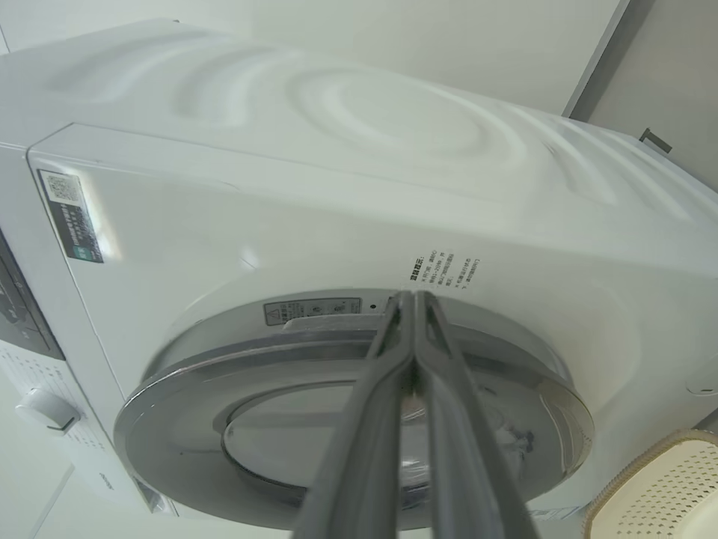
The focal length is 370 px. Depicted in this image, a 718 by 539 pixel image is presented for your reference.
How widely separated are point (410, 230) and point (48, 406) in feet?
1.20

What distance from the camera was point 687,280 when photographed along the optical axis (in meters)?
0.23

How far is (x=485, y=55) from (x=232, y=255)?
0.61 m

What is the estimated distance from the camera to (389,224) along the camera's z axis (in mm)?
220

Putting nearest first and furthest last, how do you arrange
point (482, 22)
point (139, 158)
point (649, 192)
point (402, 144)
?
1. point (139, 158)
2. point (402, 144)
3. point (649, 192)
4. point (482, 22)

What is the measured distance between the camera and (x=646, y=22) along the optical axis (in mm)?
542

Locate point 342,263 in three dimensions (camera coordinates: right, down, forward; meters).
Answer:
(-0.010, -0.004, 0.240)

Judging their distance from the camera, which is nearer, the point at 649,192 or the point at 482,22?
the point at 649,192

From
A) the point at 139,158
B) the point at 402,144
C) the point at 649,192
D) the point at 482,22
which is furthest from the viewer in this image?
the point at 482,22

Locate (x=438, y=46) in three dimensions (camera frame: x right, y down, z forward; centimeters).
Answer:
(13.7, -38.8, 61.6)

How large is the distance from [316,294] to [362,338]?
0.05 metres

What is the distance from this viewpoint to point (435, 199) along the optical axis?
0.23 metres

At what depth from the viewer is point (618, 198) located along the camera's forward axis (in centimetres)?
29.3

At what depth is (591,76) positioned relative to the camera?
61.2 cm

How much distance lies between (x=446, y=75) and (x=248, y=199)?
1.897 ft

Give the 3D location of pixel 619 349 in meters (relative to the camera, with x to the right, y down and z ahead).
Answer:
(0.209, 0.065, 0.272)

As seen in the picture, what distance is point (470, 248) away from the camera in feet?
0.73

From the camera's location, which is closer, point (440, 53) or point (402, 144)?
point (402, 144)

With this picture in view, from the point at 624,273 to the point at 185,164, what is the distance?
0.918 feet

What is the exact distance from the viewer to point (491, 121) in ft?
1.20

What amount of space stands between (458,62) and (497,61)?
0.07 meters

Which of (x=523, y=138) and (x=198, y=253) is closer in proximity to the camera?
(x=198, y=253)

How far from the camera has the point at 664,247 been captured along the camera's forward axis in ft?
0.79
